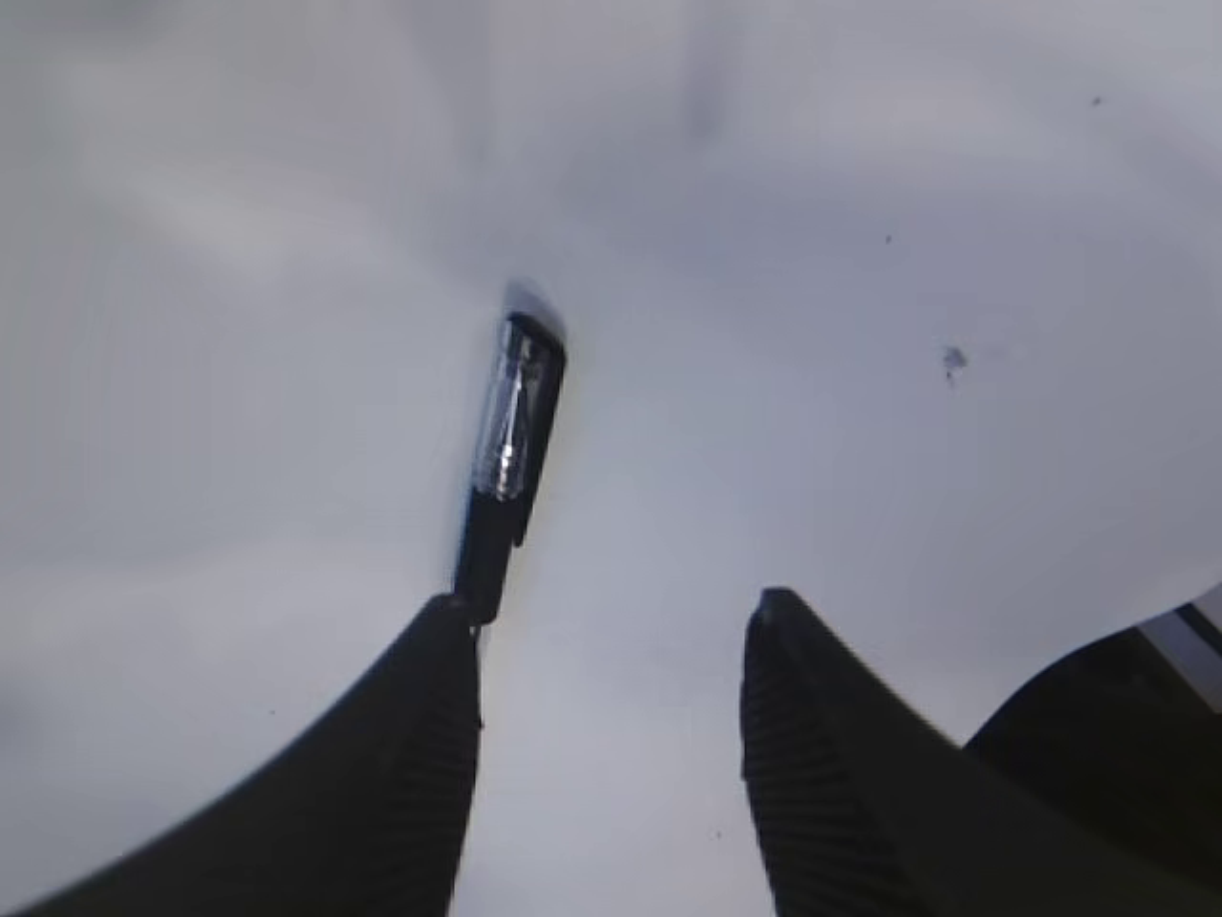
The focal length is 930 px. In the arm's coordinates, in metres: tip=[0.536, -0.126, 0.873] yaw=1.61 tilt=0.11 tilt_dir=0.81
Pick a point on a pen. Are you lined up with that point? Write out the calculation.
Pen: pixel (524, 390)
Where the gripper would land: (572, 373)
Error right in the picture: about -0.010 m
Error up in the picture: about -0.002 m
Picture right, in the arm's axes = (cos(yaw), sin(yaw)) = (cos(1.61), sin(1.61)) = (-0.039, 0.999)
Picture up, in the arm's axes = (-sin(yaw), cos(yaw)) = (-0.999, -0.039)
Move = error right * picture right + error up * picture up = -0.010 * (-0.039, 0.999) + (-0.002) * (-0.999, -0.039) = (0.002, -0.010) m
New position = tip + move = (0.536, -0.126) + (0.002, -0.010) = (0.538, -0.136) m
Length of the move = sqrt(0.002^2 + (-0.010)^2) = 0.010 m
Lined up (within 0.02 m)? 0.010 < 0.02, so yes
